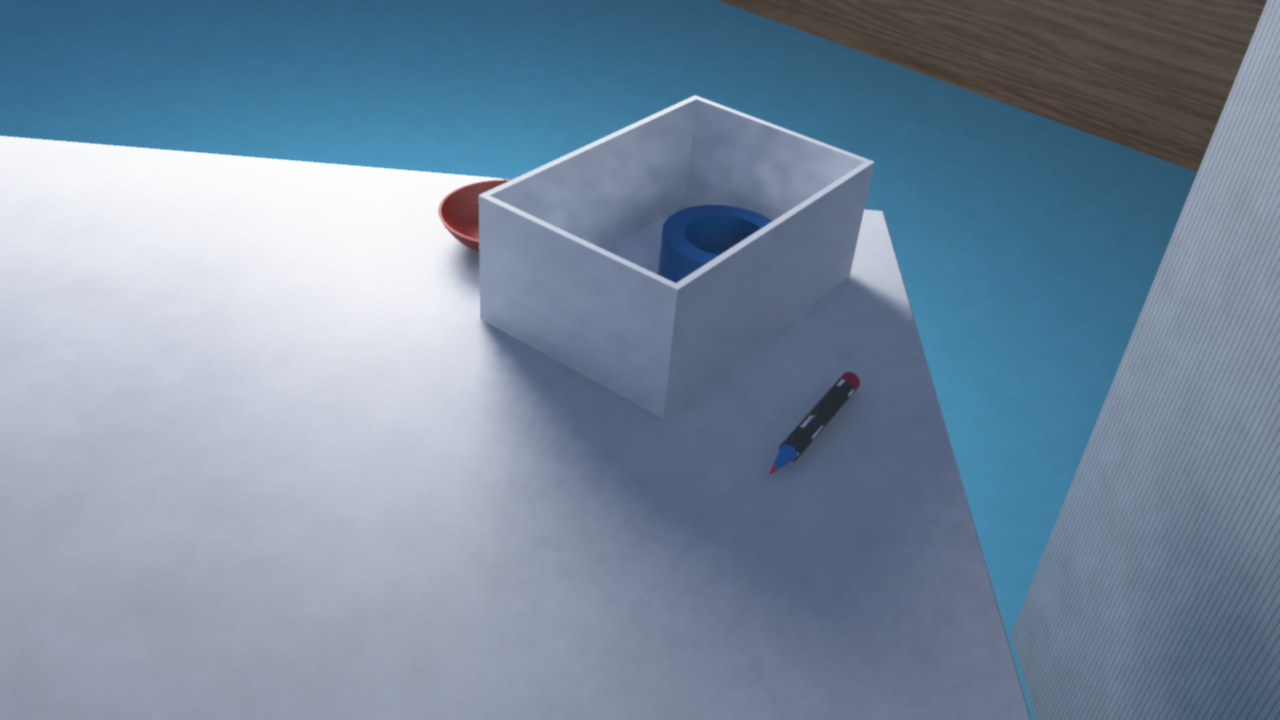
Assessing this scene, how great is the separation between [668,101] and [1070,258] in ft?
3.737

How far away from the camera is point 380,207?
111.7 cm

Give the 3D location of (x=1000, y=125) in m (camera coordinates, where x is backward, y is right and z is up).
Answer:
(-3.073, 0.990, 0.644)

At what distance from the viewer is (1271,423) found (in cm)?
99.6

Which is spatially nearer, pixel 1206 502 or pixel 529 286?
pixel 529 286

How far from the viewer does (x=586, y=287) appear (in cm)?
86.9

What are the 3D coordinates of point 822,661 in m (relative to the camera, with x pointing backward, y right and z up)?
(-0.696, 0.114, -0.188)

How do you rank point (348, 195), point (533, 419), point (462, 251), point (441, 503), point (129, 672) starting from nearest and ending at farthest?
point (129, 672) < point (441, 503) < point (533, 419) < point (462, 251) < point (348, 195)

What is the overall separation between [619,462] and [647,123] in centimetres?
36.5

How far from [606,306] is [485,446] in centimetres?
14.1

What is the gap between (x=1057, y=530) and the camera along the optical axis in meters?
1.454

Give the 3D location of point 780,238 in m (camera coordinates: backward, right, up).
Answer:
(-0.914, 0.115, 0.099)

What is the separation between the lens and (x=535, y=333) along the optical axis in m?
0.933

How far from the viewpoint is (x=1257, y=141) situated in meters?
1.057

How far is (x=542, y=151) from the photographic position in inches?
107.43

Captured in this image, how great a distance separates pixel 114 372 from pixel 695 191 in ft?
1.872

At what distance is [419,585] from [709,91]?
2575mm

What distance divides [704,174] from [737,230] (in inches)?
3.96

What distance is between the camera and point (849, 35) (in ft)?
11.368

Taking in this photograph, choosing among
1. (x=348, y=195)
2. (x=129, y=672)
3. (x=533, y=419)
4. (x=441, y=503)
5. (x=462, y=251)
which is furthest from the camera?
(x=348, y=195)

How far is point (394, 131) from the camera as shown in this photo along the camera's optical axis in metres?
2.757

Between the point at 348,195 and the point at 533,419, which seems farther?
the point at 348,195

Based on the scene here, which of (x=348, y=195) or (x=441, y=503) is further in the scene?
(x=348, y=195)
